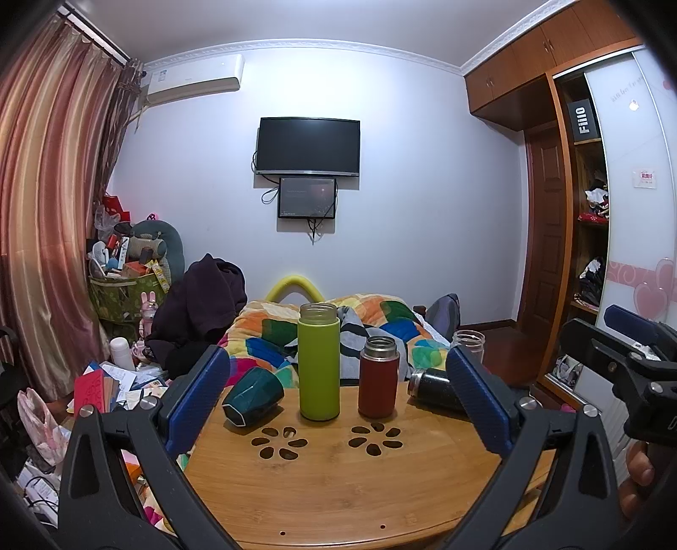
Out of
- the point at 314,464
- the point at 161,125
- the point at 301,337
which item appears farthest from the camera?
the point at 161,125

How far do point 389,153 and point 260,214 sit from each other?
1097mm

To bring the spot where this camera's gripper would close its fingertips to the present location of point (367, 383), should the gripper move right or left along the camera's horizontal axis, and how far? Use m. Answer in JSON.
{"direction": "right", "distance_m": 0.043}

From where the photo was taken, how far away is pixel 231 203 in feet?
5.80

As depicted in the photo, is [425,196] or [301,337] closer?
[301,337]

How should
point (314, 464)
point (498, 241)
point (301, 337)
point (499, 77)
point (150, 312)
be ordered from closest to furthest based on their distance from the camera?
point (314, 464) → point (301, 337) → point (150, 312) → point (499, 77) → point (498, 241)

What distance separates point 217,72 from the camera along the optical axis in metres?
1.41

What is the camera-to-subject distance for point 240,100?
5.313ft

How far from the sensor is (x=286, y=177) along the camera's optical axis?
5.726 feet

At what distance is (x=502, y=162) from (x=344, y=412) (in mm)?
2617

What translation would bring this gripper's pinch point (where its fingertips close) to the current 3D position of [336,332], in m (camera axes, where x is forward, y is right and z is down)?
(0.233, -0.004, 0.049)

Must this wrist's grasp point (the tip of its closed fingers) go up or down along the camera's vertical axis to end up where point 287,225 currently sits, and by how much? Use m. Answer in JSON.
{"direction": "up", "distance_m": 0.387}

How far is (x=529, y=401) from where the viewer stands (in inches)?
2.52

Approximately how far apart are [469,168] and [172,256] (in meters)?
2.54

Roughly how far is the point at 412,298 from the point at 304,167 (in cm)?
133.3

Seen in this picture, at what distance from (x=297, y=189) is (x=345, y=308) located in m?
1.18

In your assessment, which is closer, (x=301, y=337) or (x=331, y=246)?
(x=301, y=337)

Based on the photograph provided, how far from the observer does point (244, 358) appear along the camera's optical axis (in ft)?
2.36

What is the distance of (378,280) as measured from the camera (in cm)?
202.3

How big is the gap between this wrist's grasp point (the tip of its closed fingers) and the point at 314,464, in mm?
251

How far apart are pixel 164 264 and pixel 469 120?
283.6 centimetres

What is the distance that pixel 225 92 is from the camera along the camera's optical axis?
5.193ft

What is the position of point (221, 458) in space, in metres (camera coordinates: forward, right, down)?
(0.253, -0.155, 0.244)

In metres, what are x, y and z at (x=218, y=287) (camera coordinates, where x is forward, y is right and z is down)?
(0.984, -0.491, 0.055)

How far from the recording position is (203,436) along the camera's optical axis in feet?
0.95

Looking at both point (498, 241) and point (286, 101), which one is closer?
point (286, 101)

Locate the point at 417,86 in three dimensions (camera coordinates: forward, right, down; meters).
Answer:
(1.776, 0.691, -1.641)
